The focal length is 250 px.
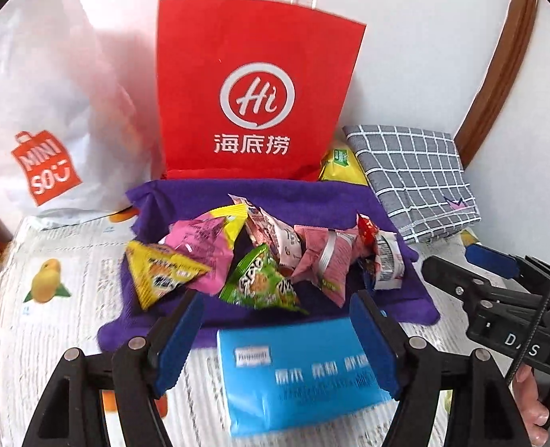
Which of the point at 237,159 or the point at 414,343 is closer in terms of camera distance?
the point at 414,343

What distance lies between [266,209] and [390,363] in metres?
0.29

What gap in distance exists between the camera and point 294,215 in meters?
0.35

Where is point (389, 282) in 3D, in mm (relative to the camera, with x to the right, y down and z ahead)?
(137, 70, 266)

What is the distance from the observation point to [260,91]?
0.811ft

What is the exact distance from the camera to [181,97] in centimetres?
23.1

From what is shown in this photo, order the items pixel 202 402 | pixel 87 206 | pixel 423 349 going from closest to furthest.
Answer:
pixel 423 349, pixel 202 402, pixel 87 206

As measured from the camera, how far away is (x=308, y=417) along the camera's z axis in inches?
5.40

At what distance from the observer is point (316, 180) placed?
0.38 meters

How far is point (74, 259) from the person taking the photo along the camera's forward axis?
237 millimetres

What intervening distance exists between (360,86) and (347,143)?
0.11 meters

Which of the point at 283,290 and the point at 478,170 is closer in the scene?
the point at 283,290

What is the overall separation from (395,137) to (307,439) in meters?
0.49

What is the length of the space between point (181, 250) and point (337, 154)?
0.30 m

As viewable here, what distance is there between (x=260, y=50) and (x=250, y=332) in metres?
0.27

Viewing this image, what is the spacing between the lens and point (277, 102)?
261 millimetres

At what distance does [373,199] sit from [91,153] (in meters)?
0.39

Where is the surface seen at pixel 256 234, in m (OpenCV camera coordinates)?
(-0.021, 0.012, 0.274)

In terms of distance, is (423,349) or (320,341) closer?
(423,349)

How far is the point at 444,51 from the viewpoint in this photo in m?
0.32

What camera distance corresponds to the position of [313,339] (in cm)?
18.0

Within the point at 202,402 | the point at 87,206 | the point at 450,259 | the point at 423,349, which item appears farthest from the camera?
the point at 450,259

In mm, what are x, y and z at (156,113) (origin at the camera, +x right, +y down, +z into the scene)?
(-186, -175, 329)
